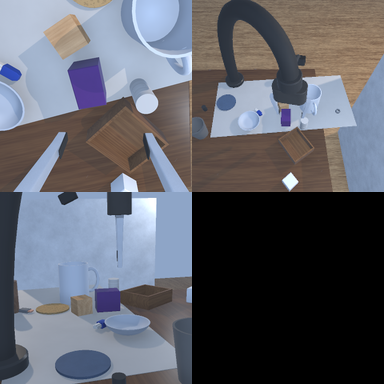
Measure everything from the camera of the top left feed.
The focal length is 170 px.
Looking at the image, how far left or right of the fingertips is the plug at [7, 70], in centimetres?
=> 15.0 cm to the left
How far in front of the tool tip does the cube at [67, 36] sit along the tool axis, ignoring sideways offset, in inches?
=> 2.8 in
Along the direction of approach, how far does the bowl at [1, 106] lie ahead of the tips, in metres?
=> 0.103 m
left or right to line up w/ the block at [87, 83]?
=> left
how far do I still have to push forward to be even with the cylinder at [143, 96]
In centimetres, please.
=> 5.1 cm
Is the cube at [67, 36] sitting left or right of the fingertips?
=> left
